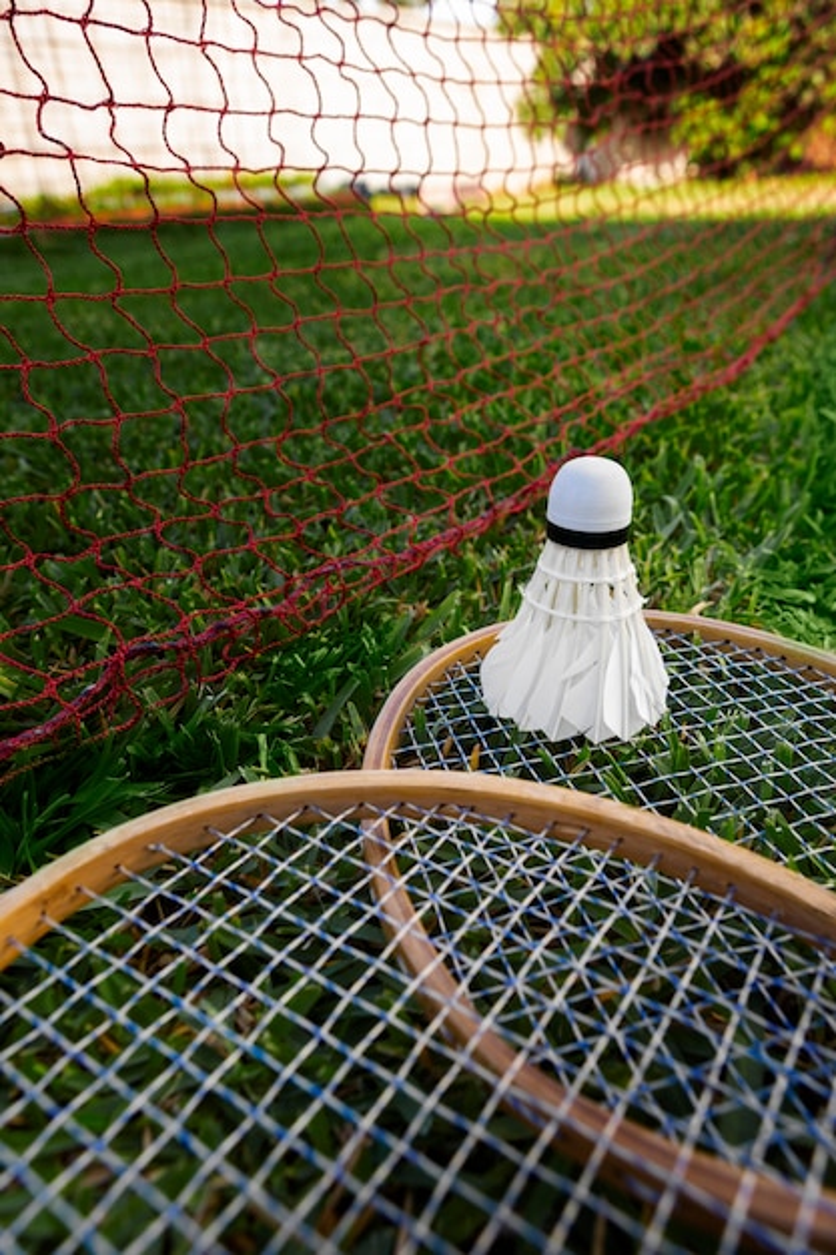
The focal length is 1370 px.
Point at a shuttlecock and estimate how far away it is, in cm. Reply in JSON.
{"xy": [580, 622], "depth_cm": 43.6}
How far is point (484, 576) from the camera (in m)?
0.55
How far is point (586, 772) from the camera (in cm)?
42.8
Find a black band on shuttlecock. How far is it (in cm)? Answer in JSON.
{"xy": [586, 538], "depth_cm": 40.9}
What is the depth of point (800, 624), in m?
0.52
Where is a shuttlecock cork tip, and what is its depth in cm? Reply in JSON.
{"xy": [590, 504], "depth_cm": 40.5}
